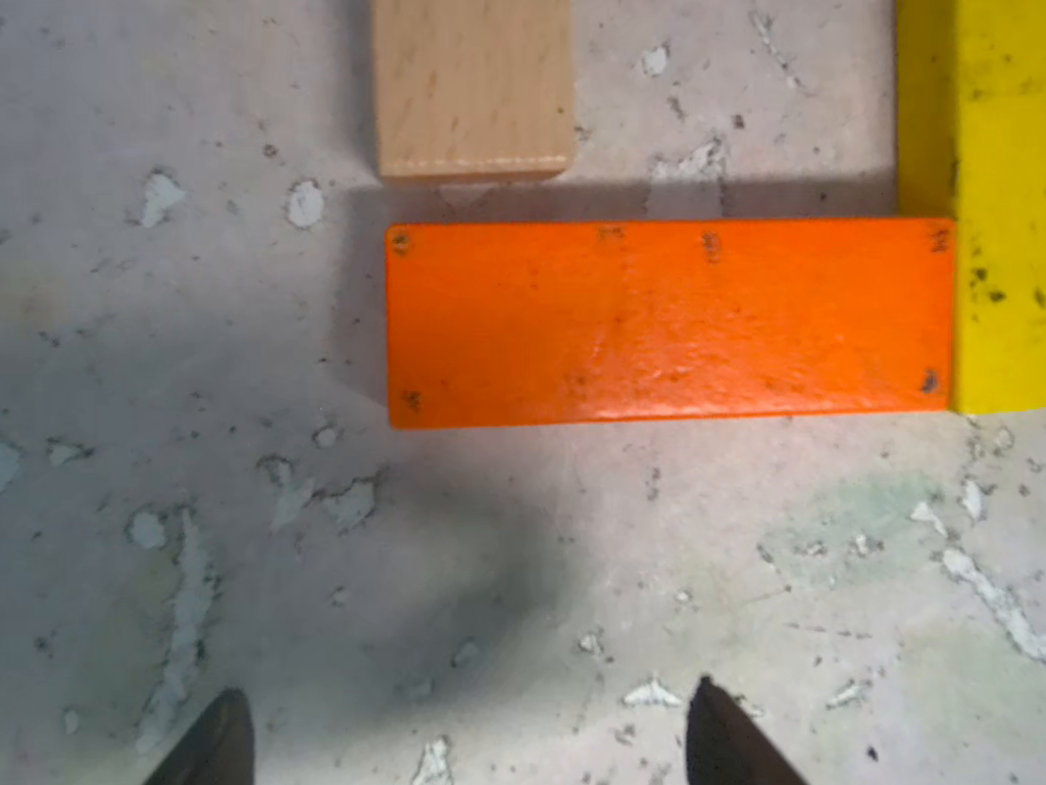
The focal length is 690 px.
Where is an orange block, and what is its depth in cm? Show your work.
Position in the image: (567, 322)
Edge pixels: (388, 327), (951, 319)
Size in pixels = sqrt((951 - 388)^2 + (327 - 319)^2) = 563 px
Physical size ≈ 8.9 cm
Distance = focal length * physical size / size in pixels = 690 * 8.9 / 563 = 10.9 cm
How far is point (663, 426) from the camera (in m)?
0.12
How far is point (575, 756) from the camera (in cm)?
12.0
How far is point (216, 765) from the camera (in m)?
0.08
